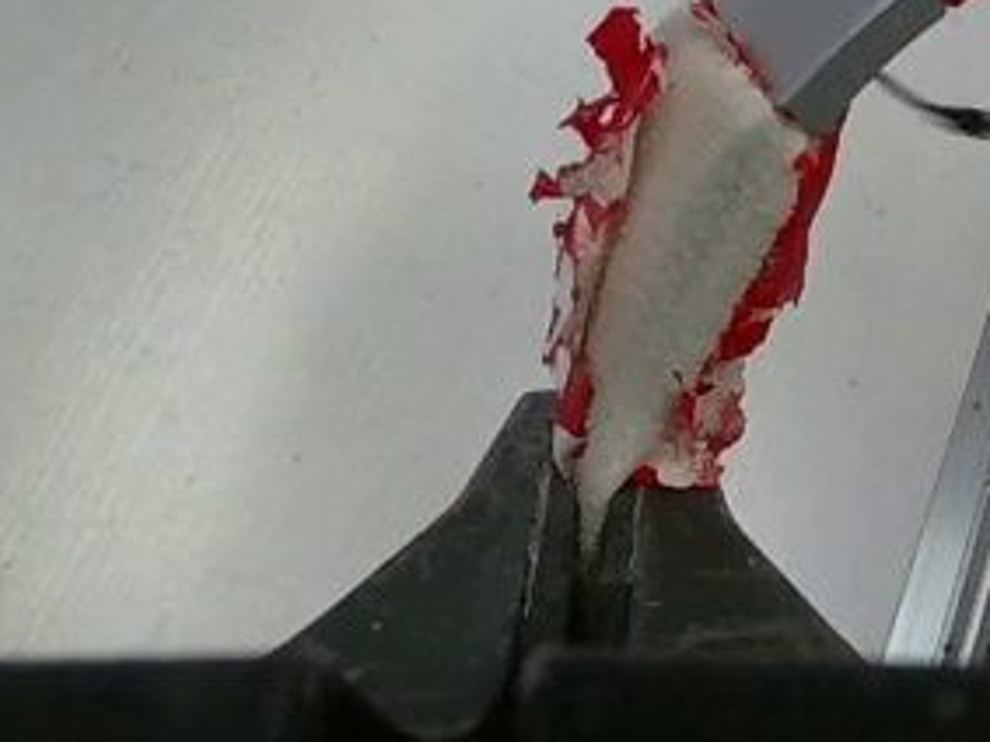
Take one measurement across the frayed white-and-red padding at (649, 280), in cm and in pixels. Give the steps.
Real span ≈ 3.9 cm
Endpoints: (573, 474), (740, 51)
Apparent span = √((740 - 573)² + (474 - 51)²) = 455 px
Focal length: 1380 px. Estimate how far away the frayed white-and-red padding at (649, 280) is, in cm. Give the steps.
Depth = focal length × real span / apparent span = 1380 × 3.9 / 455 = 11.8 cm
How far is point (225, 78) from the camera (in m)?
0.43
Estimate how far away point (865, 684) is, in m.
0.04
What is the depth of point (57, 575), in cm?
37.4
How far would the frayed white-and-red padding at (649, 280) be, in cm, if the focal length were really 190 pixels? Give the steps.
Depth = focal length × real span / apparent span = 190 × 3.9 / 455 = 1.6 cm
